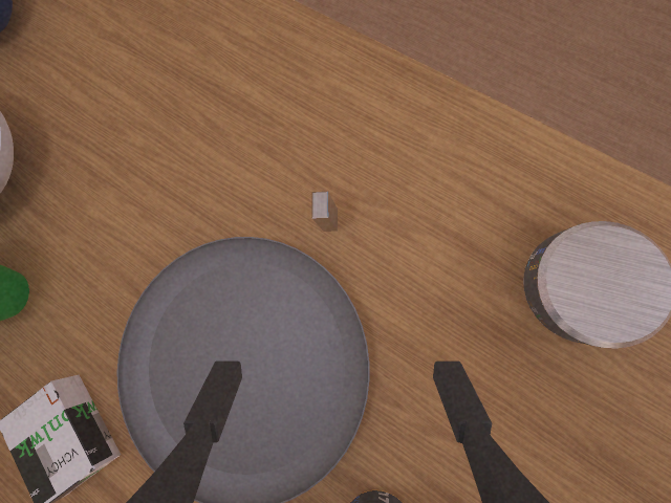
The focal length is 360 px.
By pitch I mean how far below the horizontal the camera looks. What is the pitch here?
79°.
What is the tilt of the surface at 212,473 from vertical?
76°.
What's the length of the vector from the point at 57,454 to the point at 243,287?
19.1cm.
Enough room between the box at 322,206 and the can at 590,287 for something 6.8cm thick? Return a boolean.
True
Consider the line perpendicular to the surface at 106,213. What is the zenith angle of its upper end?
0°.
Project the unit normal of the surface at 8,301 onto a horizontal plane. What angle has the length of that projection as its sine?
76°.
